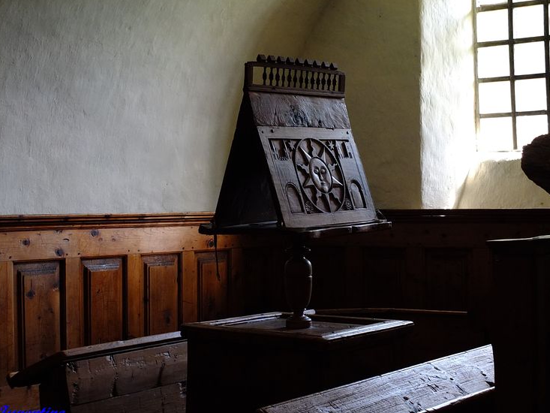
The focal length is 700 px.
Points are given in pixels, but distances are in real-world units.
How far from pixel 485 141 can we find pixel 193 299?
2.59 m

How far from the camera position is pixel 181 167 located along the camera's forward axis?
4.84 metres

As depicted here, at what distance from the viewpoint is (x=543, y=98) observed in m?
5.25

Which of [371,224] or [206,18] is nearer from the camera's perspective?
[371,224]

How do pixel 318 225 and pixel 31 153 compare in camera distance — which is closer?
pixel 318 225

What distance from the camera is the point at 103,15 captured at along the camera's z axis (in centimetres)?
418

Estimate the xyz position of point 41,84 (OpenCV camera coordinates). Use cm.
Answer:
(-132, -69, 398)

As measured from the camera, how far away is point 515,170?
17.0 ft

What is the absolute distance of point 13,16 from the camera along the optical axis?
3.75 metres

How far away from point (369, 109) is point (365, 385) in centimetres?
362

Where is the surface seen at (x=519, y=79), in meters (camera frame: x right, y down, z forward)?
(1.86, -0.97, 5.35)

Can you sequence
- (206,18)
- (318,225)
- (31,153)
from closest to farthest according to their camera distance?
(318,225), (31,153), (206,18)

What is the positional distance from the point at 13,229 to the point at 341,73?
1986mm

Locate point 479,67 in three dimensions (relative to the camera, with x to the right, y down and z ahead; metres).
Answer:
(1.61, -1.10, 5.55)

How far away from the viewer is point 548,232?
4690 millimetres

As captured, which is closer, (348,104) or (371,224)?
(371,224)

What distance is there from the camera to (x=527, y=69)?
5306 mm

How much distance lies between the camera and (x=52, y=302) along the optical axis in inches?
161

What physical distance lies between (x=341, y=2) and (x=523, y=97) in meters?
1.59

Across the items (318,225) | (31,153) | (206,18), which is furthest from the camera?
(206,18)

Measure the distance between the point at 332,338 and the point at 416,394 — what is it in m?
0.51

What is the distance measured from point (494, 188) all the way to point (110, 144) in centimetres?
283

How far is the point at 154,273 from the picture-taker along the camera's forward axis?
4647 millimetres
